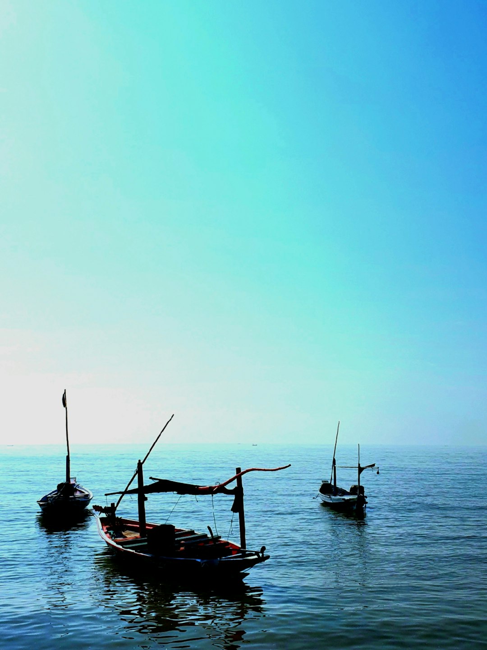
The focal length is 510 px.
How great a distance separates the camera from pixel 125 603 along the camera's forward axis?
69.8 ft

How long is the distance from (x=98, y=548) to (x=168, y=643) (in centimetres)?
1824

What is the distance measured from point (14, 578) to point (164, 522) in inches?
767

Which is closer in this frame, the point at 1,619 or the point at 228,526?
the point at 1,619

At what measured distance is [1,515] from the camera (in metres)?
49.0

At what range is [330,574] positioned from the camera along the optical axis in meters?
26.3

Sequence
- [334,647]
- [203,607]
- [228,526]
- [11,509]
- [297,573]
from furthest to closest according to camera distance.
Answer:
[11,509]
[228,526]
[297,573]
[203,607]
[334,647]

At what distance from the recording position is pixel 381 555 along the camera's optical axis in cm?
3089

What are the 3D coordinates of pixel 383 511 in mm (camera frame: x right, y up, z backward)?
(14003, -18589, -50750)

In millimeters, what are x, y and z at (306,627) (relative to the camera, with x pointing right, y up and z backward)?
(2284, -10962, -18484)

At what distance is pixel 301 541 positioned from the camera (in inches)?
1384

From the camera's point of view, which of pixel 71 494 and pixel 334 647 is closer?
pixel 334 647

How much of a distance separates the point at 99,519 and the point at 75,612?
1327 centimetres

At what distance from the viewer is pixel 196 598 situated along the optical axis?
71.7 feet

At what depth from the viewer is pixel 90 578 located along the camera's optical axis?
25.7m

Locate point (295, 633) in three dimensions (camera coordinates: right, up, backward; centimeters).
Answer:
(182, -1084, -1791)

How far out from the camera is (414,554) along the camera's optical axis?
31.0 meters

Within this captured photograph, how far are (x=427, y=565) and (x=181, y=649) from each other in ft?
55.6

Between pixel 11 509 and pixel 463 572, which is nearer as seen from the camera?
pixel 463 572

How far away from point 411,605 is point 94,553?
1996cm

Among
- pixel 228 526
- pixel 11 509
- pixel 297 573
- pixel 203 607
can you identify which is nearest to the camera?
pixel 203 607

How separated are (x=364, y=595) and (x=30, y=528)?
2999cm

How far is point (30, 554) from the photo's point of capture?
32000mm
